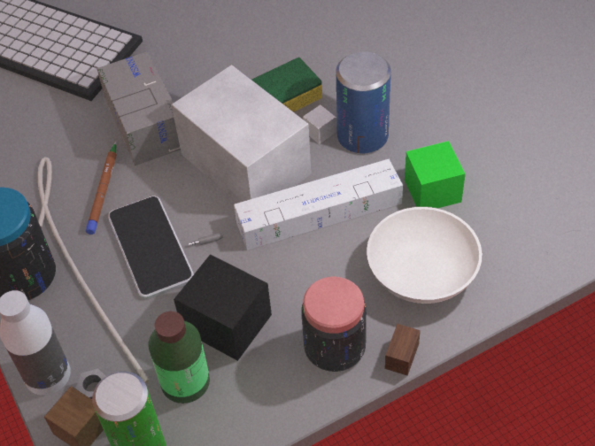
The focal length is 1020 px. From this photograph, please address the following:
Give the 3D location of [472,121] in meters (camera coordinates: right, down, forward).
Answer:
(0.227, -0.131, 1.331)

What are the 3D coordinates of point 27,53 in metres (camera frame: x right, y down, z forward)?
(-0.379, -0.239, 1.426)

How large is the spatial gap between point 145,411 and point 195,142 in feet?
1.32

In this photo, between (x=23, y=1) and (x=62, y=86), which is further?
(x=23, y=1)

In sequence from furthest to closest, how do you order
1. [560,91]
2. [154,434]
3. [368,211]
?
[560,91], [368,211], [154,434]

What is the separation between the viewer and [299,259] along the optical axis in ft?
3.97

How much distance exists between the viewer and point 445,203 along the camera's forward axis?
4.087ft

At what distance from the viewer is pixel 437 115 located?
4.399ft

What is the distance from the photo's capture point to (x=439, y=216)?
1.20m

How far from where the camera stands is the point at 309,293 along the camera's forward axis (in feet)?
3.51

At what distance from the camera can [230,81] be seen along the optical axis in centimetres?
126.3

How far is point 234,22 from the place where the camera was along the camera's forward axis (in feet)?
4.82

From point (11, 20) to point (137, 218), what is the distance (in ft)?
1.39

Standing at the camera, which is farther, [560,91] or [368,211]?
[560,91]

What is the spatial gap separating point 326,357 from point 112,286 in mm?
282

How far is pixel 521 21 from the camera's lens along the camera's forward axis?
1441 millimetres

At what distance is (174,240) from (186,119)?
0.15 meters
